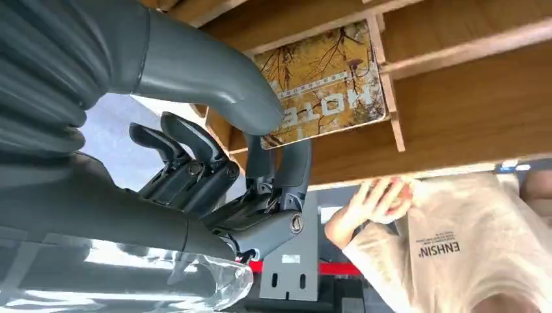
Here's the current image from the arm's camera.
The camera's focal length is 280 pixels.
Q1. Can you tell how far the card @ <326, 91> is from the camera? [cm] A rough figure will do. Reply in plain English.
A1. It's 13 cm away.

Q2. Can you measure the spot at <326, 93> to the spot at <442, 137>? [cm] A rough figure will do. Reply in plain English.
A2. 7 cm

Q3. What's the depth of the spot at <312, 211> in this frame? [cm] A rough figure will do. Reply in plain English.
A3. The spot at <312, 211> sits about 111 cm away.

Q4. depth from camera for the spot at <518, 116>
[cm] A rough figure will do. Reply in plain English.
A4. The depth is 14 cm.

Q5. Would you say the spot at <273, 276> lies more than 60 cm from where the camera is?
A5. yes

